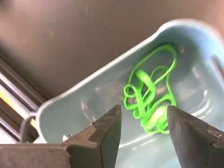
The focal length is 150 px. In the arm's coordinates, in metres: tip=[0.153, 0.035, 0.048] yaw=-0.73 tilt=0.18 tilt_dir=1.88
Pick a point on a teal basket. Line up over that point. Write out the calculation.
Teal basket: at (223, 75)
Going straight down, the gripper lands at: (148, 93)
Offset right in the image ≈ 0.070 m
Offset up in the image ≈ 0.019 m
Image right, in the arm's axes = (cos(yaw), sin(yaw)) = (cos(-0.73), sin(-0.73)) = (0.745, -0.667)
Image up, in the arm's axes = (-sin(yaw), cos(yaw)) = (0.667, 0.745)
Move = offset right × image right + offset up × image up = 0.070 × (0.745, -0.667) + 0.019 × (0.667, 0.745) = (0.065, -0.033) m
Target = tip + move = (0.153, 0.035) + (0.065, -0.033) = (0.218, 0.002) m
Length of the move = √(0.065² + (-0.033)²) = 0.073 m
Lined up before moving (within 0.02 m)? 0.073 ≥ 0.02, so no
